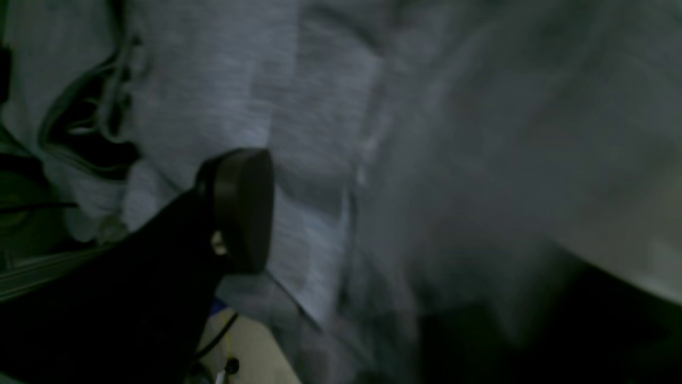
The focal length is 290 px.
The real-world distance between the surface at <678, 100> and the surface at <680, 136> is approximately 8 millimeters.
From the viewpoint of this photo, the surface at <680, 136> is 61 millimeters away.
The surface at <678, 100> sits 60 millimeters from the camera.
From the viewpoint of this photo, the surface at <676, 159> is 62 millimeters away.
